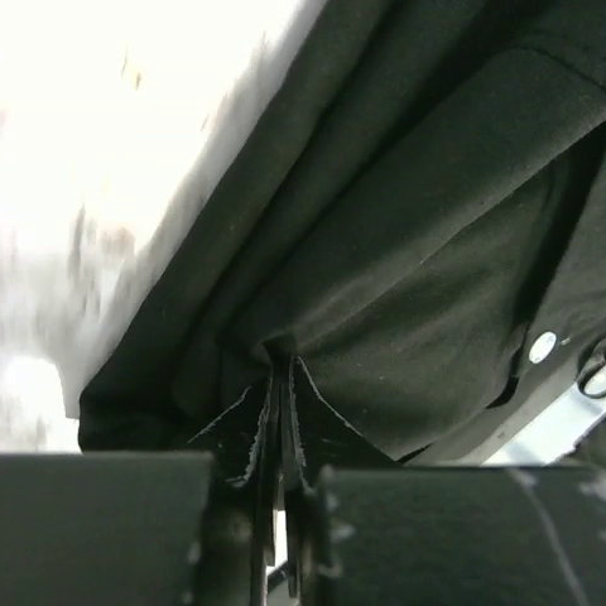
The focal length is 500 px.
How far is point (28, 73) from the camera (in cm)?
7.1
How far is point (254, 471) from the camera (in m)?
0.069
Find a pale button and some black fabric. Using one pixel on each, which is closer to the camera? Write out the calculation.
Pale button: pixel (546, 344), depth ~ 28.5 cm
Black fabric: pixel (452, 188), depth ~ 11.4 cm
Depths: 11.4 < 28.5
Answer: black fabric
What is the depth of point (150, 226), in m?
0.099
